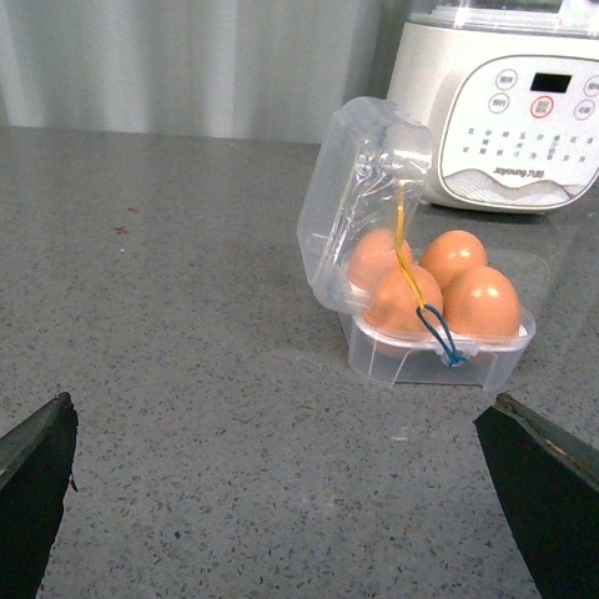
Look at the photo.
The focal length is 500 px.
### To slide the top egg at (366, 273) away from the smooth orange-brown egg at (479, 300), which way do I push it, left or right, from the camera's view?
Left

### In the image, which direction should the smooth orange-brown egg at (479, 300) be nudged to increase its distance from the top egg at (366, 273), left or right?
Right

